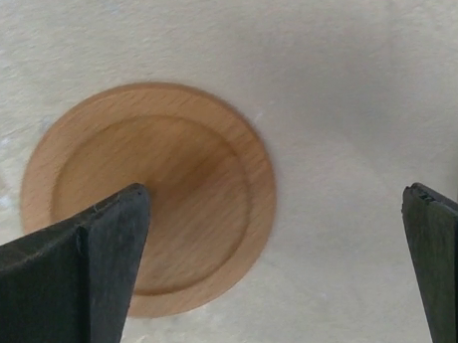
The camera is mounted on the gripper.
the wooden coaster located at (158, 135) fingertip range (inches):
2
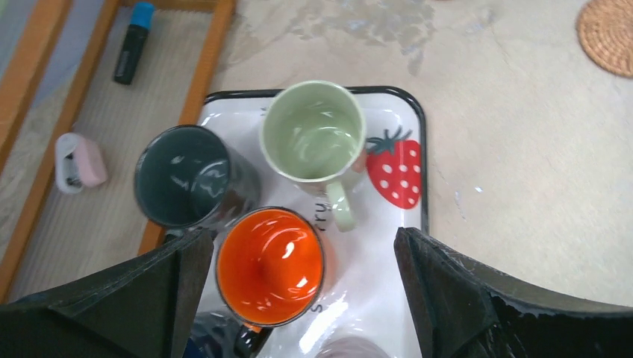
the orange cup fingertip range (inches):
7
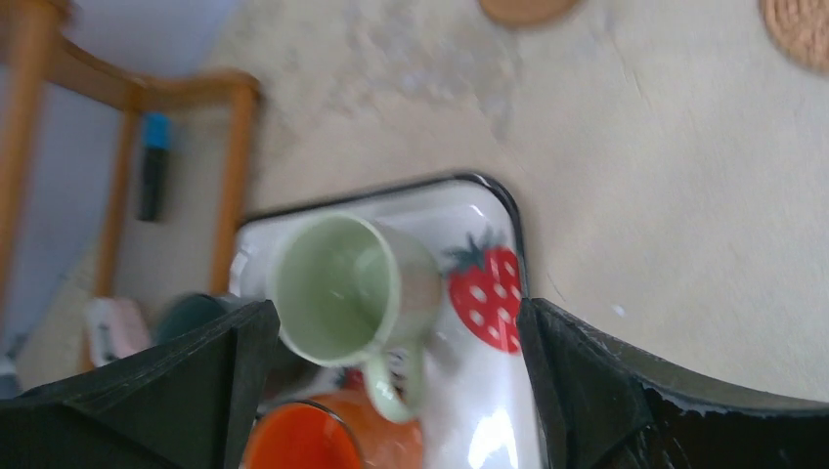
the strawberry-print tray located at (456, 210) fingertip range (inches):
7
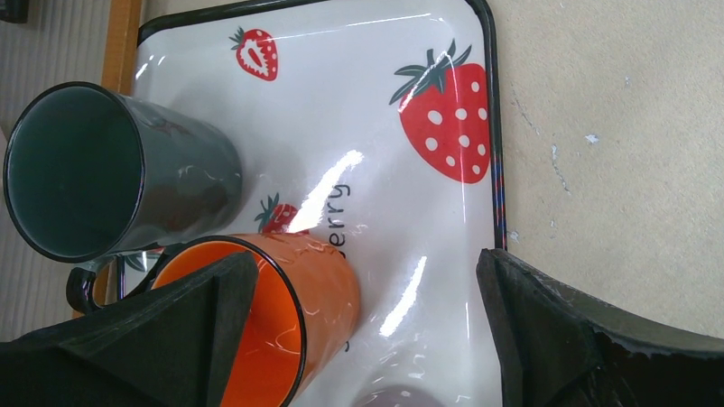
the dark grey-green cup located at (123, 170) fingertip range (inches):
8
